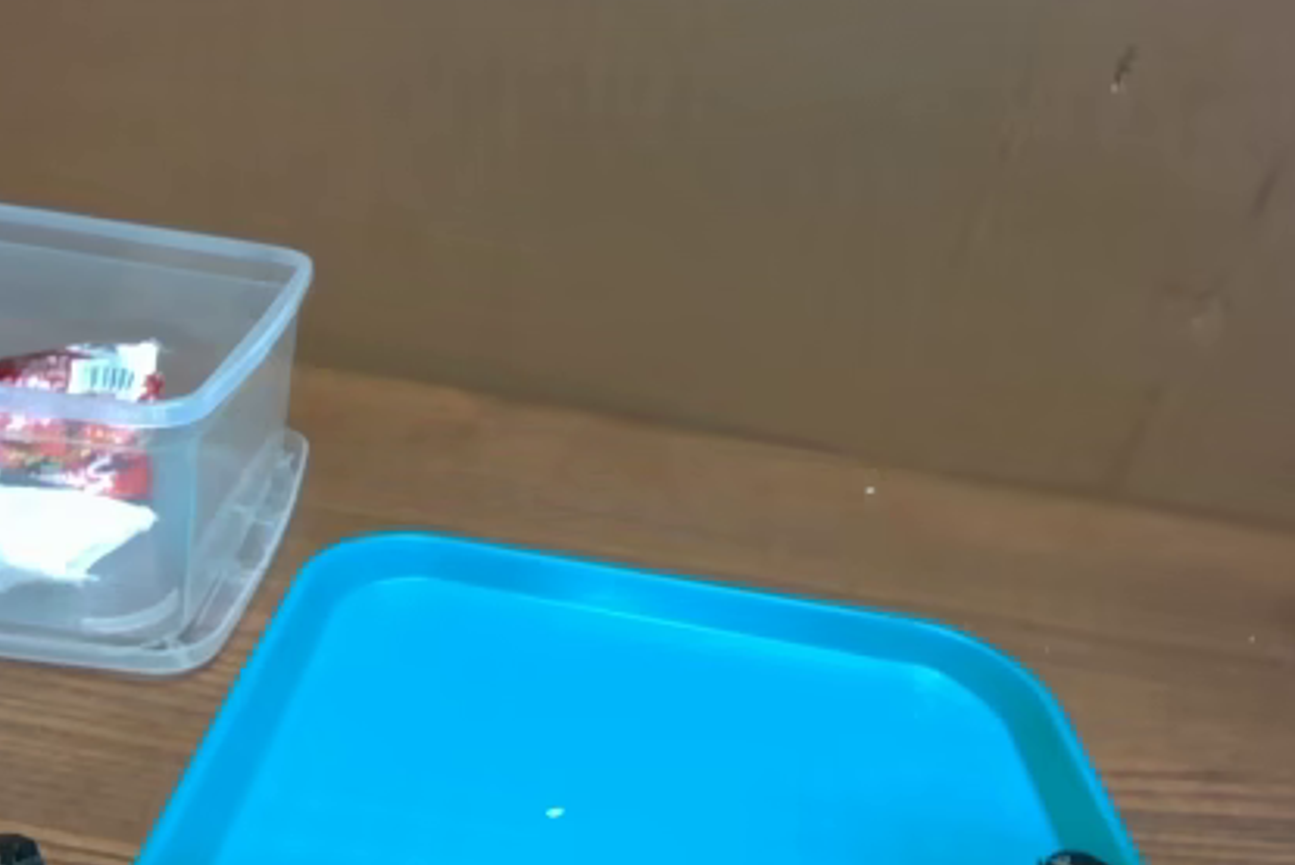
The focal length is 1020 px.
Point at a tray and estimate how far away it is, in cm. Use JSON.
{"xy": [603, 813], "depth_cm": 33.0}
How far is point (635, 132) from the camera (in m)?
0.53
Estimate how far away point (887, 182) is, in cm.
53.5
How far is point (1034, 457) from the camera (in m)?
0.61
